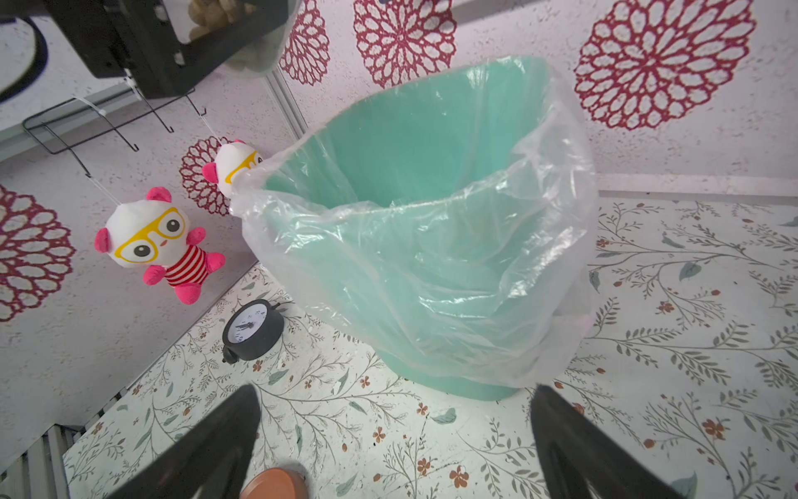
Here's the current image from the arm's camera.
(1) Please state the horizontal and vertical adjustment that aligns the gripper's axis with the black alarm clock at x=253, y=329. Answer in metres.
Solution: It's 0.237 metres left and 0.234 metres down.
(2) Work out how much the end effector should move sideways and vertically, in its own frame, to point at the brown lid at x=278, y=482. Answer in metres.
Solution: It's 0.126 metres left and 0.257 metres down in the gripper's frame.
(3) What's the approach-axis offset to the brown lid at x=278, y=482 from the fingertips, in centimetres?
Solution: Looks like 9.6 centimetres.
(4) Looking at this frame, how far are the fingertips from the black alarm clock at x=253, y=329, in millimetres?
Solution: It measures 439 millimetres.
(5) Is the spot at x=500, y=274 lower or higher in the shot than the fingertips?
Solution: The spot at x=500, y=274 is higher in the shot.
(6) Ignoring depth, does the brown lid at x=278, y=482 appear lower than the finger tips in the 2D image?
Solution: Yes.
